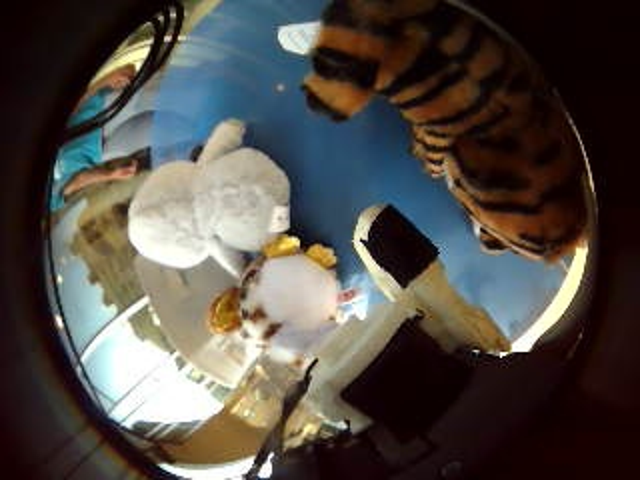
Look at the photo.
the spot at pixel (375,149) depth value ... 9 cm
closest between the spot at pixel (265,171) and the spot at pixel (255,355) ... The spot at pixel (265,171)
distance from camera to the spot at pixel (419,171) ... 8 cm
